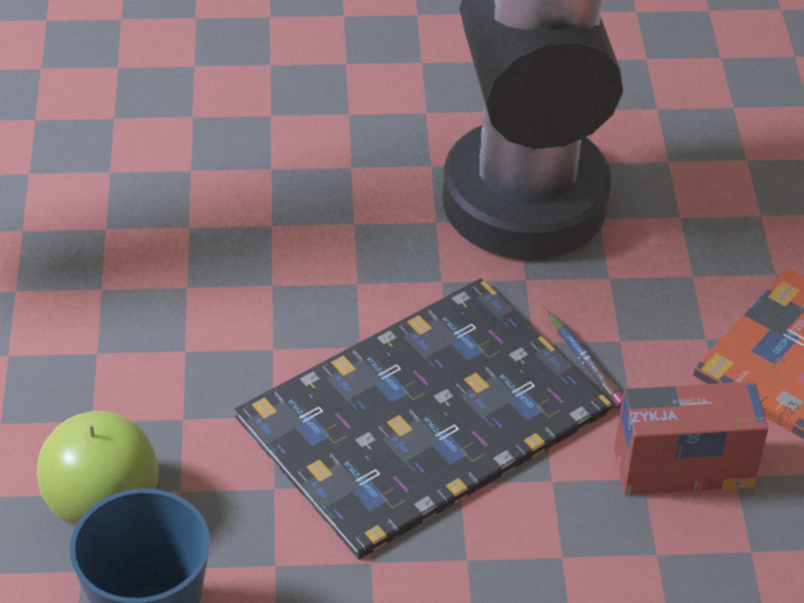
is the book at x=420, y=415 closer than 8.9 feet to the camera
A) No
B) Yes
B
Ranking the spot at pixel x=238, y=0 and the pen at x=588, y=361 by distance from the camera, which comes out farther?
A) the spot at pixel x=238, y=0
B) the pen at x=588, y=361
A
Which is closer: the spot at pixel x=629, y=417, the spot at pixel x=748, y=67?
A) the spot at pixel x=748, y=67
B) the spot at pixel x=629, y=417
B
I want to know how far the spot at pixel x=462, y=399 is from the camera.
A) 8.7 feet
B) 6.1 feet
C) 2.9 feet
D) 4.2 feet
D
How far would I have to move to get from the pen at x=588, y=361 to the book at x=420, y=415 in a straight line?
0.4 feet
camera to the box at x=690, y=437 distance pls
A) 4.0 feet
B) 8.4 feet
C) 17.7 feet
A
